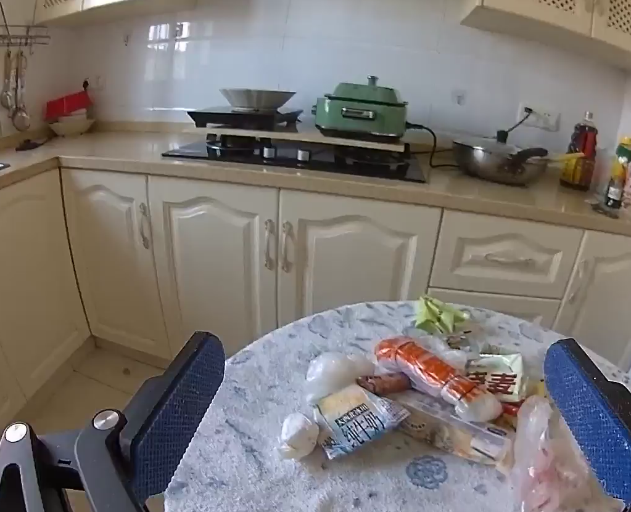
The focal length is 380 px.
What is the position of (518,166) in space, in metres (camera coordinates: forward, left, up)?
(0.939, -0.557, 0.248)

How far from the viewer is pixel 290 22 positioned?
126.0 cm

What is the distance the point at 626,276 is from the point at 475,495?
97.0 centimetres

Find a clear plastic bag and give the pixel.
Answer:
(545, 458)

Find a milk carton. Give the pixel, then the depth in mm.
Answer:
(360, 424), 322 mm

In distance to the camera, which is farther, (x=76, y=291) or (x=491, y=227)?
(x=76, y=291)

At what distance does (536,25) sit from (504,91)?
13.29 inches

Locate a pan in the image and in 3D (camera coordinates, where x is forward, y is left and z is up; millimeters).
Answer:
[499,162], at (967, -510, 261)

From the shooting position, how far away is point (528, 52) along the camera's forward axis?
3.700 ft

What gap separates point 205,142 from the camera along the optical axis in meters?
1.250

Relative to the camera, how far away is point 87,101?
1.483 m

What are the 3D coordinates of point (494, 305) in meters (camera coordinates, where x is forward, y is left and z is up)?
(0.965, -0.482, -0.142)

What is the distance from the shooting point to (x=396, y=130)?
0.953 m

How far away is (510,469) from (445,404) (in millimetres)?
95

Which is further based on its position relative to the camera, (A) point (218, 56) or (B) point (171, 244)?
(A) point (218, 56)

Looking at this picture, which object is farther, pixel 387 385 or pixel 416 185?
pixel 416 185

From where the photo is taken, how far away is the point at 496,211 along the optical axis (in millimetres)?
859

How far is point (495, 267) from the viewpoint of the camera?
920 mm

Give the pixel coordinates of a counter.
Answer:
(256, 173)

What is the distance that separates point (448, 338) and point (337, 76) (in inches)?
45.46

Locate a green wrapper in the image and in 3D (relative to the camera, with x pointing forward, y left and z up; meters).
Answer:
[437,316], at (0.500, -0.163, -0.084)

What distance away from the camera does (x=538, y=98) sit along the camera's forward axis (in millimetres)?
1188

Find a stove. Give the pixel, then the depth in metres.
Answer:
(295, 156), 1.055 metres
